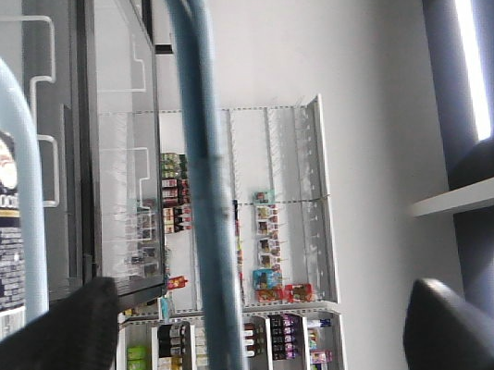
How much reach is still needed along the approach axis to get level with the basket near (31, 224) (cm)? 11.4
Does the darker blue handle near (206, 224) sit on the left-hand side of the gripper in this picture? yep
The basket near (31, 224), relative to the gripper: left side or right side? left
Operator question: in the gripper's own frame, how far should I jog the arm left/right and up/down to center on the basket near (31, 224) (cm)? left: 12.0, then down: 2.9
